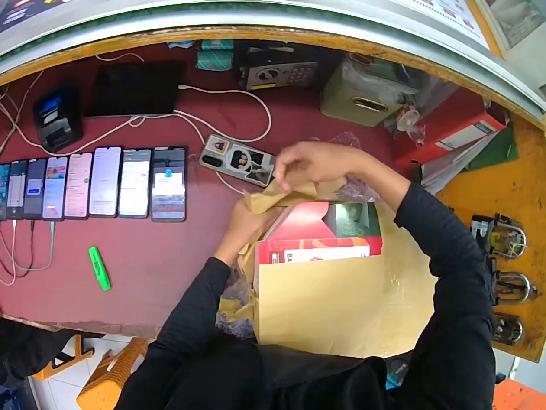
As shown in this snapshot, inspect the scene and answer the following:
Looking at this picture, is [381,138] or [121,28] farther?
[381,138]

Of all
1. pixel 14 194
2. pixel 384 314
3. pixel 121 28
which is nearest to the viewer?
pixel 121 28

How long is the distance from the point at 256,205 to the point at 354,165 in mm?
169

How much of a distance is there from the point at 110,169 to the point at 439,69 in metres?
0.632

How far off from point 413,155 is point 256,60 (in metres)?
0.448

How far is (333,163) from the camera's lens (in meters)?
0.356

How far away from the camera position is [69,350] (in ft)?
2.943

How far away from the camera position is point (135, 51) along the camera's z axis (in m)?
0.555

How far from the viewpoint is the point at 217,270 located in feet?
1.385

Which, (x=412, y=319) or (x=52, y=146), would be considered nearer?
(x=412, y=319)

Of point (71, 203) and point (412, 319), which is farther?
point (71, 203)

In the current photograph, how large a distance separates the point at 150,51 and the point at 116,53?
0.340 ft

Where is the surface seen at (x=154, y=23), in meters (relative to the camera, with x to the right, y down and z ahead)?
(-0.114, -0.189, 0.207)

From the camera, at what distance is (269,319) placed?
0.380 m

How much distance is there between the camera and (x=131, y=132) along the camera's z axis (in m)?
0.553

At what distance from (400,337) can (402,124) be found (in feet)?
1.478

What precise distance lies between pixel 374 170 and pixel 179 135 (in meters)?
0.429

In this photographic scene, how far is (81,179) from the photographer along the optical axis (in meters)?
0.514

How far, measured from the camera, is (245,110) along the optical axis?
62.6cm

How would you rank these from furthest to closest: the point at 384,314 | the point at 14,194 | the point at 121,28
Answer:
1. the point at 14,194
2. the point at 384,314
3. the point at 121,28

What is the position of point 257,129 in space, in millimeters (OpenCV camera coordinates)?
(-36, -184, 635)

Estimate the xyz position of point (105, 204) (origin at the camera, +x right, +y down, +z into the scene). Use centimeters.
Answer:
(-37.5, -0.4, 51.6)

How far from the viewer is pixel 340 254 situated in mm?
404
